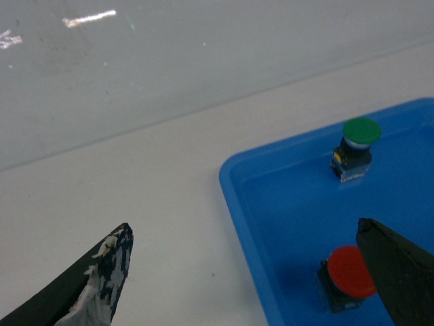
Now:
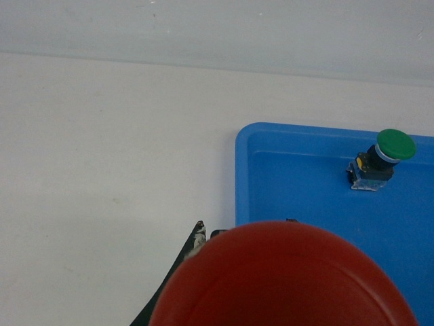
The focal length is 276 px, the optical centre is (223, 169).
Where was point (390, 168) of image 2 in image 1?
[366, 152]
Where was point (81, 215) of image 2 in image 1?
hidden
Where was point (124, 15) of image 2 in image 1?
[80, 103]
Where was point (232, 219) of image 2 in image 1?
[243, 254]
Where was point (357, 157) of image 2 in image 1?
[334, 153]
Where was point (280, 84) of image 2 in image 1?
[242, 108]
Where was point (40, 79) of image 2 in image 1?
[24, 188]
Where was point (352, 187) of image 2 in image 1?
[341, 180]
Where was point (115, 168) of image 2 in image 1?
hidden
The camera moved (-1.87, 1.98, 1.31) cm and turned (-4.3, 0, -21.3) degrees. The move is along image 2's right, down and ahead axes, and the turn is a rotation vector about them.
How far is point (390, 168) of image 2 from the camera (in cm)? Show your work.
In image 1: (366, 152)
Lens distortion: small
Corrected for the turn = (366, 152) rotated by (4.3, 0, 21.3) degrees = (366, 185)
Parallax in x = 366 − 390 = -24 px
Pixels from centre = 366 − 223 = 143 px
Depth = (focal length × move right − pixels from centre × move ahead) / parallax = (276 × (-1.87) − 143 × 1.31) / (-24) = (-516.12 − 187.33) / (-24) = -703.45 / (-24) = 29.3 cm
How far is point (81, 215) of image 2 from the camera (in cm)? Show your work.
In image 1: hidden, so can't triangulate
Depth by eye ≈ 28.6 cm
